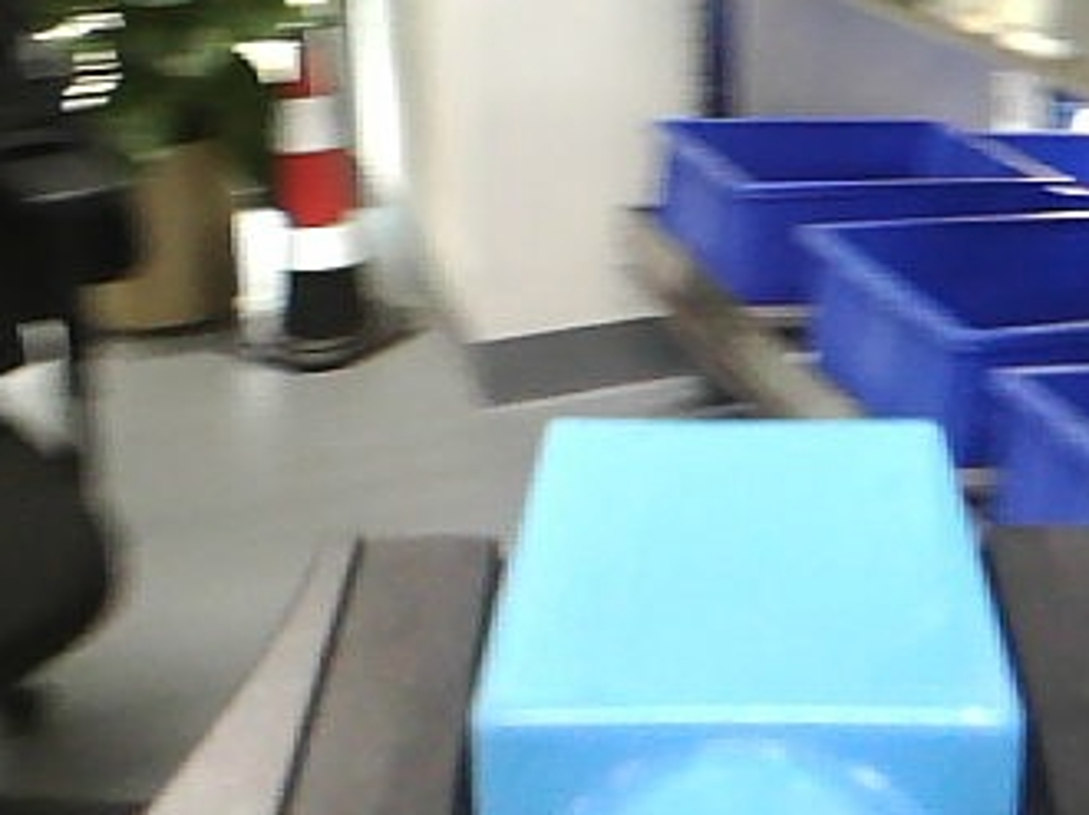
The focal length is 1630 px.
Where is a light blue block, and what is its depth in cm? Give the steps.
Location: (754, 671)
Edge pixels: (473, 735), (1027, 735)
Size in pixels = 1027 - 473 = 554 px
Physical size ≈ 2.9 cm
Depth = focal length × physical size / size in pixels = 1630 × 2.9 / 554 = 8.5 cm
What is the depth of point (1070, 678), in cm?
9.4
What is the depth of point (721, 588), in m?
0.098
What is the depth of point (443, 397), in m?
3.001
